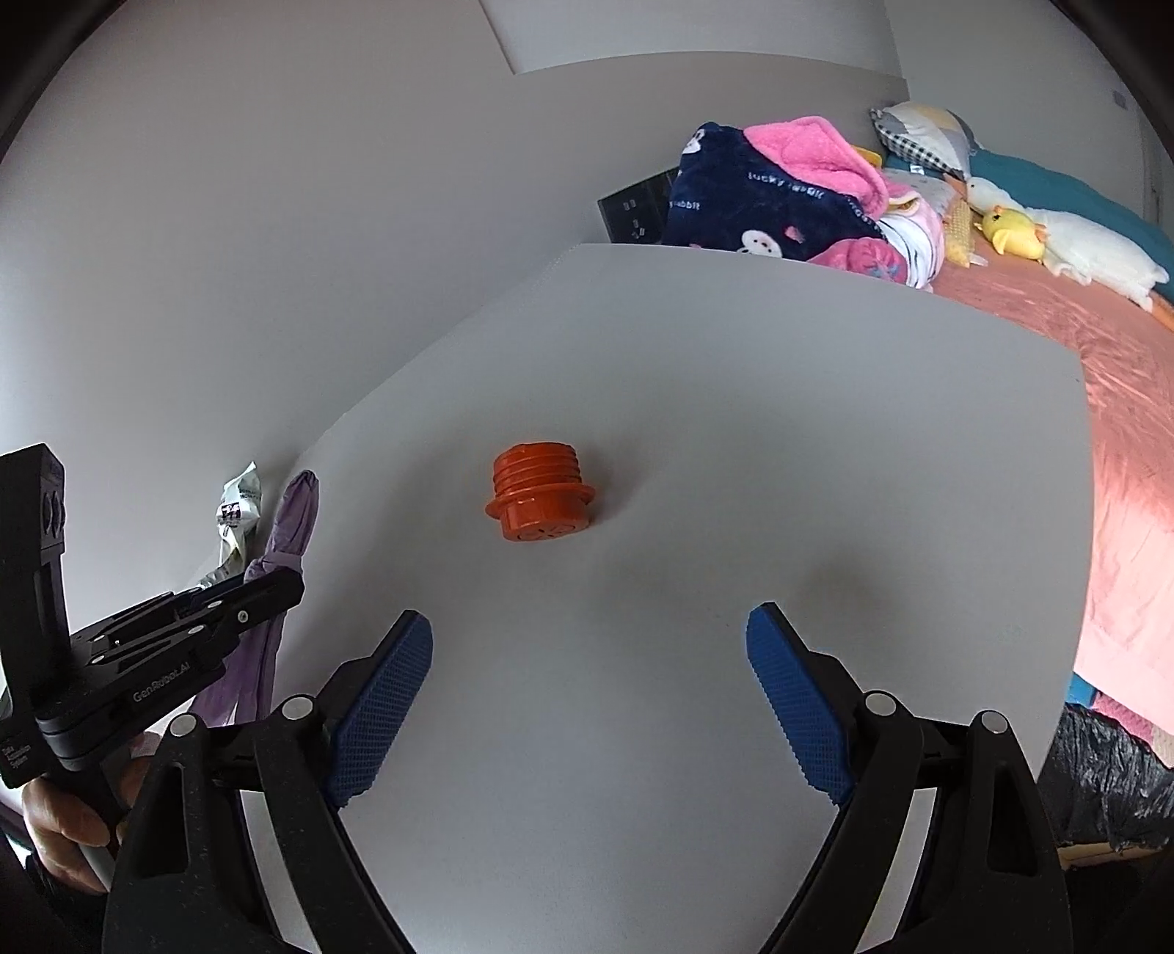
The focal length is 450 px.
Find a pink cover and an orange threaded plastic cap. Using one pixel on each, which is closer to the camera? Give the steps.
Pink cover: pixel (808, 147), depth ~ 33.3 cm
Orange threaded plastic cap: pixel (540, 492), depth ~ 16.6 cm
Comparison: 16.6 < 33.3
Answer: orange threaded plastic cap
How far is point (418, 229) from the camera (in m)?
0.336
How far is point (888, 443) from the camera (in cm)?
16.9
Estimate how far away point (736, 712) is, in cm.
12.7
